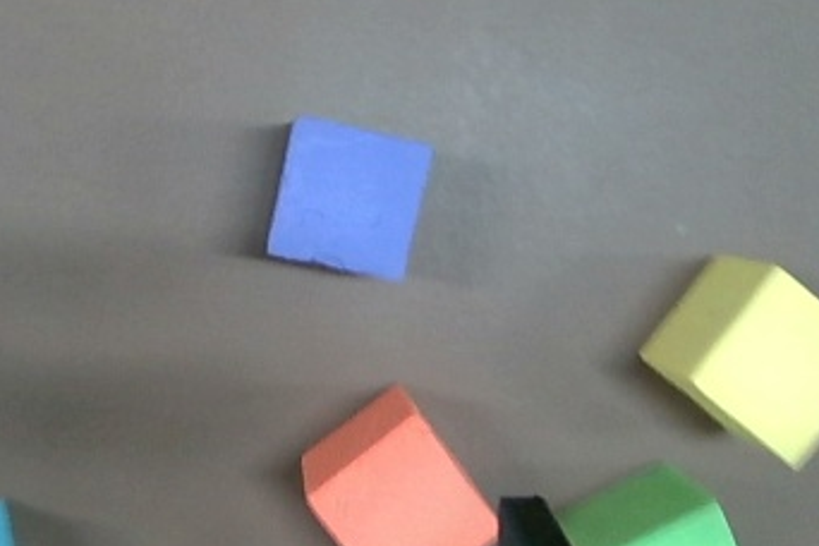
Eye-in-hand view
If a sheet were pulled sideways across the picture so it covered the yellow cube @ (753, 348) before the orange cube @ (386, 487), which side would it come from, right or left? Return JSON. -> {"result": "right"}
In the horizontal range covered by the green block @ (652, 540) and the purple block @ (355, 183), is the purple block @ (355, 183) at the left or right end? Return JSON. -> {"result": "left"}
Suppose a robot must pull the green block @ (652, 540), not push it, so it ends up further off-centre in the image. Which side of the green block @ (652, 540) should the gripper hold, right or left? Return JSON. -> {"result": "right"}
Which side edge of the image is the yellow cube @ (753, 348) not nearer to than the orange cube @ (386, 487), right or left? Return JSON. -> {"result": "left"}
